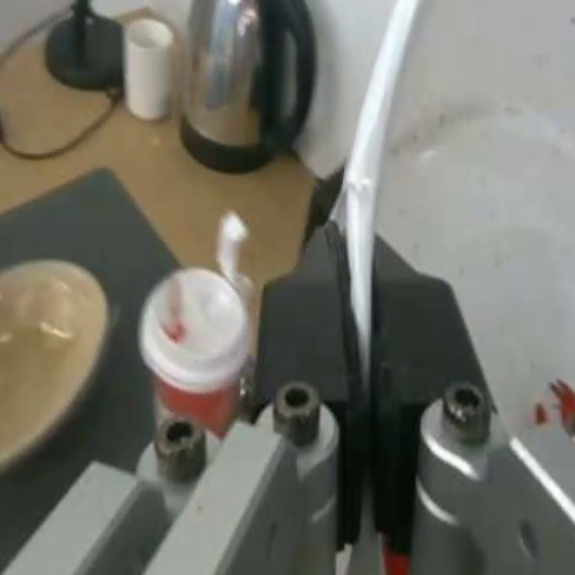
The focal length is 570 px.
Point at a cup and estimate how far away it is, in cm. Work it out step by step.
Location: (150, 39)
Edge pixels: (125, 69), (171, 69)
Apparent size = 171 - 125 = 46 px
Real size ≈ 6.7 cm
Depth = focal length · real size / apparent size = 570 · 6.7 / 46 = 83.0 cm
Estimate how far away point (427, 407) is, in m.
0.091
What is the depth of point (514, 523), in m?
0.079
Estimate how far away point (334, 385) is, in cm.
9.5
